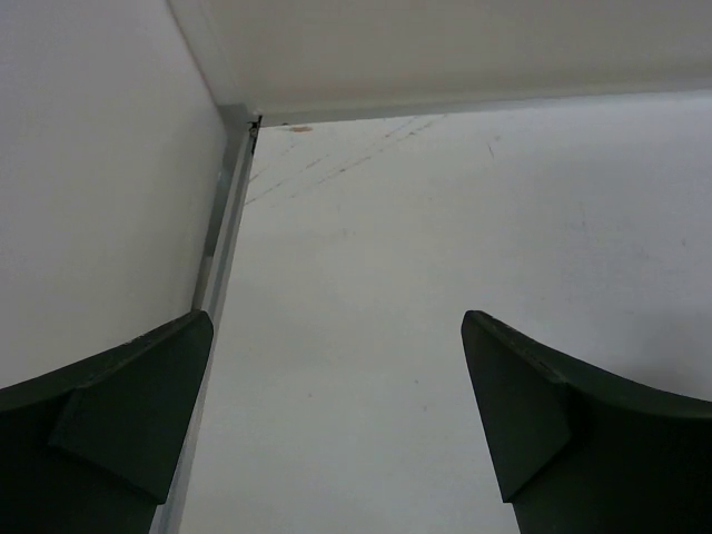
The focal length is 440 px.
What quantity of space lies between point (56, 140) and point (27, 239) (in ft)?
0.26

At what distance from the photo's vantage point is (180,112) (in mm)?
511

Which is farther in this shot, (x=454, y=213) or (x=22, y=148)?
(x=454, y=213)

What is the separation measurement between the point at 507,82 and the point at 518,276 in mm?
260

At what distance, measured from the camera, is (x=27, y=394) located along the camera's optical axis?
0.08m

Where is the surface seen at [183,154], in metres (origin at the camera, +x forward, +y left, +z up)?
(0.519, 0.198, 0.143)

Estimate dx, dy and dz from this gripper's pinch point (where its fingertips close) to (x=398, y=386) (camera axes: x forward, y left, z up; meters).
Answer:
(0.245, -0.051, -0.086)

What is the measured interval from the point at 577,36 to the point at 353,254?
0.34 metres

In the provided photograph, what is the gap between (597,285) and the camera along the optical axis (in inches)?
16.28

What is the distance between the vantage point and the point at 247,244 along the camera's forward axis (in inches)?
19.44

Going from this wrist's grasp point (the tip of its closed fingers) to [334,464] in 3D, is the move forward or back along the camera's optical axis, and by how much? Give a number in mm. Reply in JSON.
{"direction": "forward", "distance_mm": 221}

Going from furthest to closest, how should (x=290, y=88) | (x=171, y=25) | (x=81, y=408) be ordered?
(x=290, y=88) → (x=171, y=25) → (x=81, y=408)

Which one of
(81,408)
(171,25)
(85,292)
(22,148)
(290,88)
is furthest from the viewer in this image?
(290,88)

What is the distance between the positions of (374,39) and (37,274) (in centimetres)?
41.4

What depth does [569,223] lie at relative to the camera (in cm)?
45.0

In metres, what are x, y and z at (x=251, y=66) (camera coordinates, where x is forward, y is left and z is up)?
(0.544, 0.121, 0.261)

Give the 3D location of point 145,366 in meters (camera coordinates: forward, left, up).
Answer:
(0.105, 0.049, -0.023)

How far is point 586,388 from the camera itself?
0.257 ft

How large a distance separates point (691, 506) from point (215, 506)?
1.273 ft

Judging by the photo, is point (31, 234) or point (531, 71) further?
point (531, 71)

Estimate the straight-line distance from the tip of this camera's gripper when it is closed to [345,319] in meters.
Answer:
0.28

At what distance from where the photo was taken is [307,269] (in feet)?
1.53

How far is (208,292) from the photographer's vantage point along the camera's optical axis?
50.8 centimetres

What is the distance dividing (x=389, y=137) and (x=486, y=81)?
137 millimetres

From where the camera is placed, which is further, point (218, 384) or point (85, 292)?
point (218, 384)

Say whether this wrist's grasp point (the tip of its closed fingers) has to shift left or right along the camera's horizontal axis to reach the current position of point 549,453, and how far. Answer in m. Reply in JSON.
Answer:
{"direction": "right", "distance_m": 0.045}

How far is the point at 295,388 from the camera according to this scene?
407 mm
